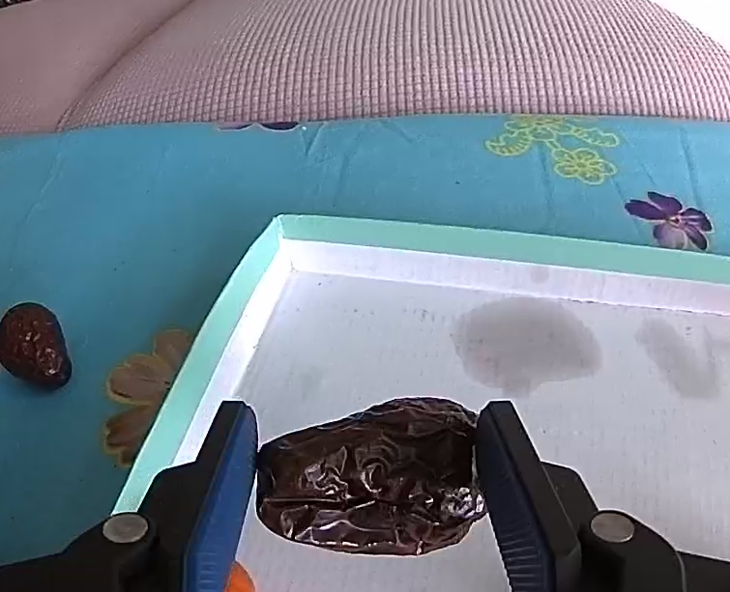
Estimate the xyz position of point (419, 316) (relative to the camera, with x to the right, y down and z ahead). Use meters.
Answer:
(0.023, 0.009, 0.248)

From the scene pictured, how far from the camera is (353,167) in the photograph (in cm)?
32.9

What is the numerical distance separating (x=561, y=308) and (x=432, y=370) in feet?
0.208

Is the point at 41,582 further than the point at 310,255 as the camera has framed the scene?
No

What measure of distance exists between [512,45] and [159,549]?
17.60 inches

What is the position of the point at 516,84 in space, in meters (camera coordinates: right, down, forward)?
(0.111, -0.153, 0.402)

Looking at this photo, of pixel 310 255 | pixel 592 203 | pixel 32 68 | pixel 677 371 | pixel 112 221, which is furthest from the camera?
pixel 32 68

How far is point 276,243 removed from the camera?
0.842ft

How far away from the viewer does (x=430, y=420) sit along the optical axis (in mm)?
120

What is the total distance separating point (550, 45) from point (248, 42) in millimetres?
255

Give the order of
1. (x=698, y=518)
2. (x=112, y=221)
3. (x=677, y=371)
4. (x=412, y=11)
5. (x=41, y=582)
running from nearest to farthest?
(x=41, y=582) → (x=698, y=518) → (x=677, y=371) → (x=112, y=221) → (x=412, y=11)

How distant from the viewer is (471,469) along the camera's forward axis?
0.115 m

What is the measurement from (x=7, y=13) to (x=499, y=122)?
0.771 m

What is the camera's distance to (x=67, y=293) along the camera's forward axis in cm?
28.2

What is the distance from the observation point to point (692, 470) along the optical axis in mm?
185

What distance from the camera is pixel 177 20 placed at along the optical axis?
1.907 feet

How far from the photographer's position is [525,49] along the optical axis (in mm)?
422

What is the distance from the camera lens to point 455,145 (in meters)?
0.339

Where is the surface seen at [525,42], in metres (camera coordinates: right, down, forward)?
(0.129, -0.200, 0.429)

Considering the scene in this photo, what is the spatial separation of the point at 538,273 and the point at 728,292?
8.8 cm

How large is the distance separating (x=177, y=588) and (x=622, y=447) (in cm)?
17.4

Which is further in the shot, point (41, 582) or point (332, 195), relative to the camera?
point (332, 195)

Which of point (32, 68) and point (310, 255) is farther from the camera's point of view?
point (32, 68)
